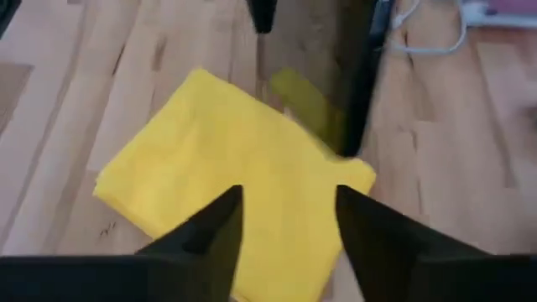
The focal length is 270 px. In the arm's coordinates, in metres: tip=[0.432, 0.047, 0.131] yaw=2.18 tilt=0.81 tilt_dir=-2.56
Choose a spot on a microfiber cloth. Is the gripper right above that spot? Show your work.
Microfiber cloth: at (216, 143)
Spot straight below the gripper: (276, 241)
Error right in the image ≈ -0.053 m
Error up in the image ≈ 0.083 m
Image right, in the arm's axes = (cos(yaw), sin(yaw)) = (cos(2.18), sin(2.18)) = (-0.572, 0.820)
Image up, in the arm's axes = (-sin(yaw), cos(yaw)) = (-0.820, -0.572)
Move = error right × image right + error up × image up = -0.053 × (-0.572, 0.820) + 0.083 × (-0.820, -0.572) = (-0.038, -0.091) m
Goal = tip + move = (0.432, 0.047) + (-0.038, -0.091) = (0.394, -0.044) m
Distance to move = √((-0.038)² + (-0.091)²) = 0.099 m
Lined up (within 0.02 m)? 0.099 ≥ 0.02, so no
